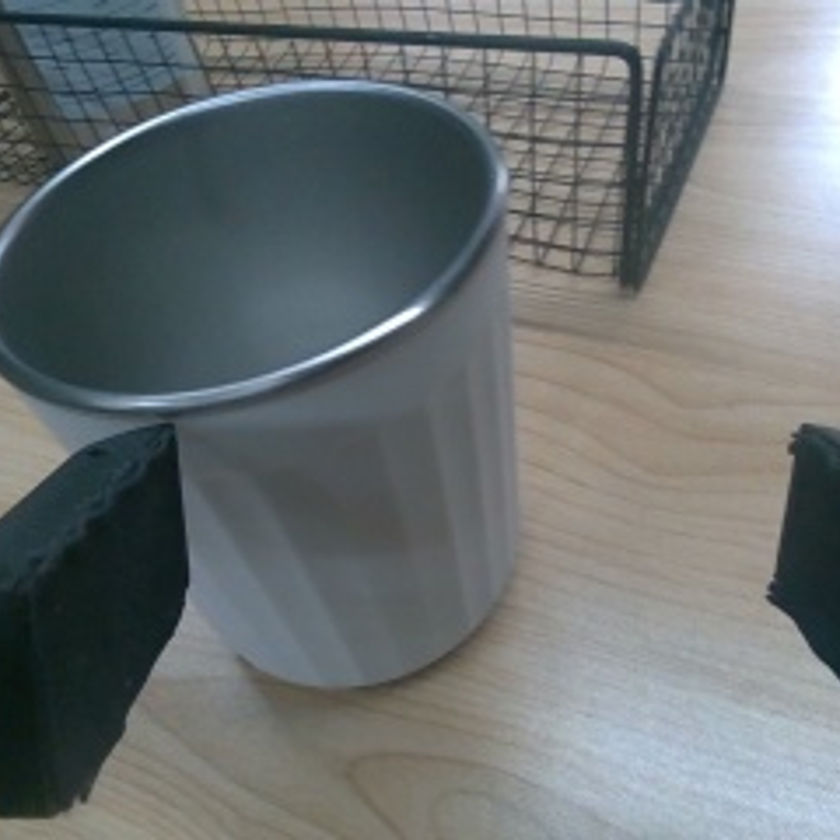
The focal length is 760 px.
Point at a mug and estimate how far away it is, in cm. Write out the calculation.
Location: (243, 281)
Opposite edges: (234, 95), (253, 661)
Apparent size = √((253 - 234)² + (661 - 95)²) = 566 px
Actual size ≈ 11.7 cm
Depth = focal length · actual size / apparent size = 760 · 11.7 / 566 = 15.7 cm
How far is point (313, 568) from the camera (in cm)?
13.1
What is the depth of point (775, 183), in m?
0.271
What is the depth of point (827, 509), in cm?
8.2
